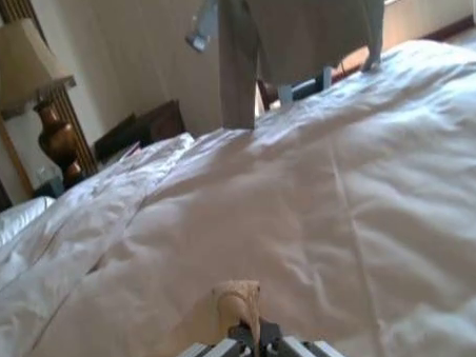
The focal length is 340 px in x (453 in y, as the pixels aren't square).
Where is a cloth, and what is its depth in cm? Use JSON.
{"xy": [295, 17], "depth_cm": 115.2}
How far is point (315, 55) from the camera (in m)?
1.179
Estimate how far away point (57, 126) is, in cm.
204.7
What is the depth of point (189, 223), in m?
0.818
